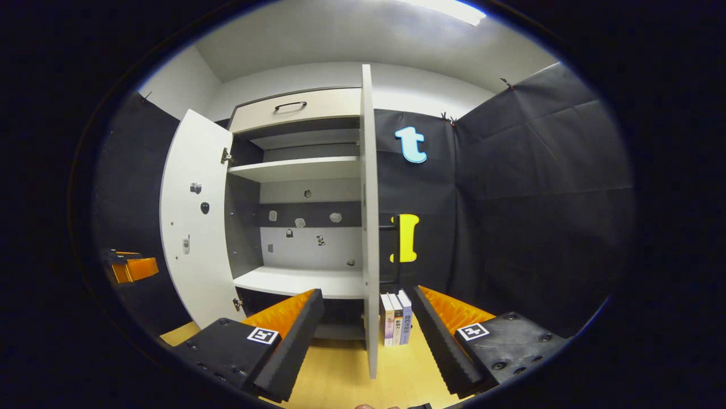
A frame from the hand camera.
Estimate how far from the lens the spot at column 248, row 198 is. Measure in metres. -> ~0.651 m.
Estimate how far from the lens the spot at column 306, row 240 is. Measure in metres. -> ~0.745 m.
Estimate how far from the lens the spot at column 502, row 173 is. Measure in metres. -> ~0.671 m.
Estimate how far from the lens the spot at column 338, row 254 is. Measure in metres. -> ~0.745 m.
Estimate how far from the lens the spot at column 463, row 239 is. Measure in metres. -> ~0.910 m.
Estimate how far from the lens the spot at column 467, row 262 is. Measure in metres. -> ~0.865 m.
